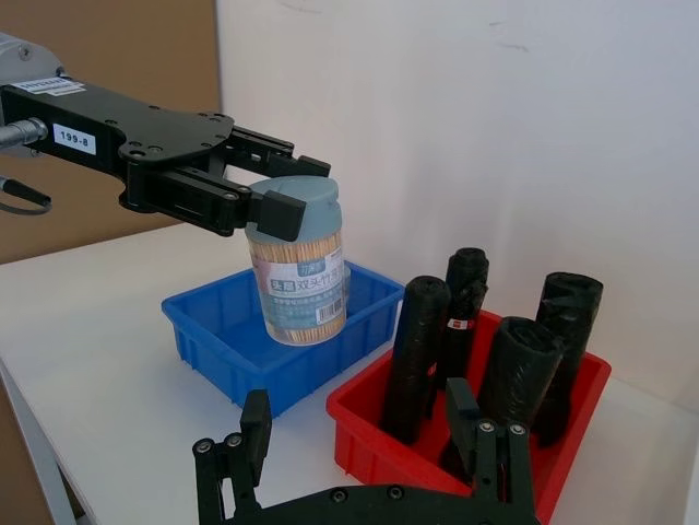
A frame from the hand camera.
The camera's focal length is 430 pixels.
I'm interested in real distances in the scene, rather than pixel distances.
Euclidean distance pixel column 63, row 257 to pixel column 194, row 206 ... 25.3 inches
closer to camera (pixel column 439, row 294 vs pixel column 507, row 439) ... pixel column 507, row 439
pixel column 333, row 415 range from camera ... 13.5 inches
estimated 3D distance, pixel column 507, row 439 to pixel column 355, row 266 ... 17.9 inches
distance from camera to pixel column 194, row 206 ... 7.1 inches
